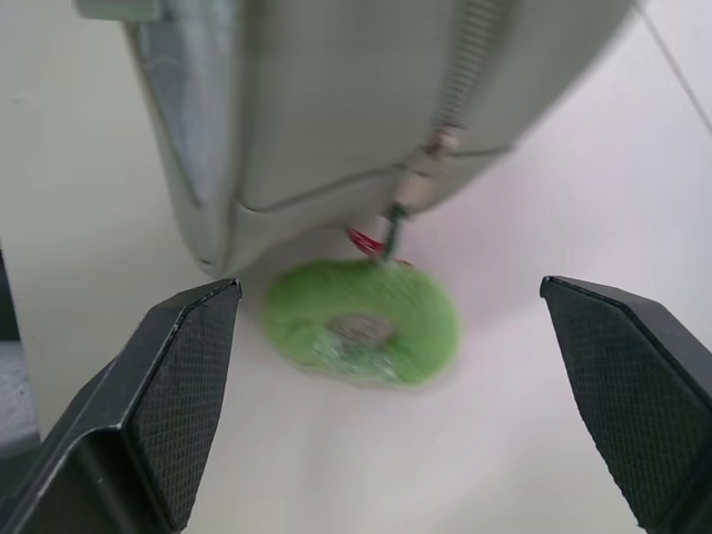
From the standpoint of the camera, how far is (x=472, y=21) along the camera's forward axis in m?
0.082

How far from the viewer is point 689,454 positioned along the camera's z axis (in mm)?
59

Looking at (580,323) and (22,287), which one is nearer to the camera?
(580,323)

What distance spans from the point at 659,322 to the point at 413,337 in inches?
4.22

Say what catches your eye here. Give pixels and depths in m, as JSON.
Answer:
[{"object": "green plush keychain", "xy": [363, 323], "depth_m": 0.172}]

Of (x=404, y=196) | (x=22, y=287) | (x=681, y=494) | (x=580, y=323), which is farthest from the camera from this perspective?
(x=22, y=287)

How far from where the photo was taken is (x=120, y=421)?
5.5 cm

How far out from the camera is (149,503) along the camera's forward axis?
61 millimetres

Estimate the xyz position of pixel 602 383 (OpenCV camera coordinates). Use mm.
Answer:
(45, 21, 78)

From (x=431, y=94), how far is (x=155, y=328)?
7.1 cm

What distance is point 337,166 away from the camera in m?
0.104

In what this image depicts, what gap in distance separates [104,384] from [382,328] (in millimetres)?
122

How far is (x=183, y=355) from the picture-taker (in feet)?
0.226

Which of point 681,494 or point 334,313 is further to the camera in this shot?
point 334,313

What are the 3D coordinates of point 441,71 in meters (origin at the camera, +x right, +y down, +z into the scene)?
(0.018, -0.039, 0.089)

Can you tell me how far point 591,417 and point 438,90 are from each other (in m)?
0.072

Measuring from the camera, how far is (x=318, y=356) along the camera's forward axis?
0.170m

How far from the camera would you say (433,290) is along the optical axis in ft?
0.565
